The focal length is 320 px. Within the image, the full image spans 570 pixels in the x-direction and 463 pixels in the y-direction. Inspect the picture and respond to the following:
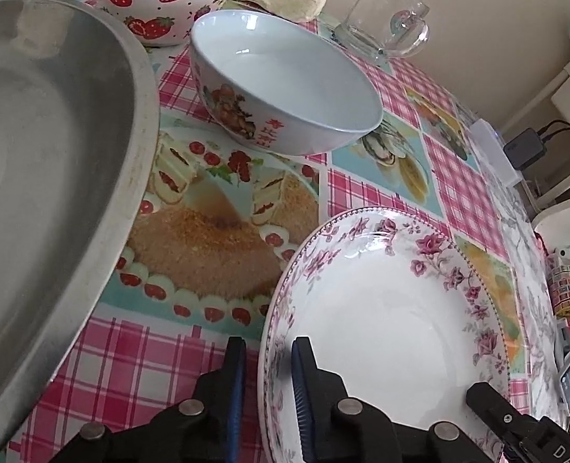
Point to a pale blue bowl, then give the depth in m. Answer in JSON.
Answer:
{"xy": [288, 80], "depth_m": 0.188}

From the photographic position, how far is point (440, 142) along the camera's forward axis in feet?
1.084

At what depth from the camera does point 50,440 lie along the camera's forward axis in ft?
0.237

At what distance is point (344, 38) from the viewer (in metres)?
0.364

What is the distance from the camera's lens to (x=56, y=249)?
0.267 ft

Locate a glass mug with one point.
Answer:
[380,19]

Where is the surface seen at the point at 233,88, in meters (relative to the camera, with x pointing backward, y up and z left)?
(-0.122, 0.060, 0.020)

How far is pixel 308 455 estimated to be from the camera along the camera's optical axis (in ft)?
0.216

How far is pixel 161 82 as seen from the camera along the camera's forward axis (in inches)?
7.20

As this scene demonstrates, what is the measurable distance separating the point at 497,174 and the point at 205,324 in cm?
48.4

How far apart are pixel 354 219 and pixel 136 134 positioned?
0.367ft

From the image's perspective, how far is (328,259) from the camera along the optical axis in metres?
0.155

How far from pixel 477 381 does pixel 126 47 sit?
26.2 cm

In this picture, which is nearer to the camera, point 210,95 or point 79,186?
point 79,186

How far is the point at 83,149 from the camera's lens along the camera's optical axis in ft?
0.334

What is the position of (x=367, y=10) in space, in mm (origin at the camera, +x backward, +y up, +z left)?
(-332, 289, -110)

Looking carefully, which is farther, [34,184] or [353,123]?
[353,123]

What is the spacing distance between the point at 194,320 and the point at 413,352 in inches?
4.72

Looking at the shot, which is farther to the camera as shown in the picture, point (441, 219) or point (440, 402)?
point (441, 219)
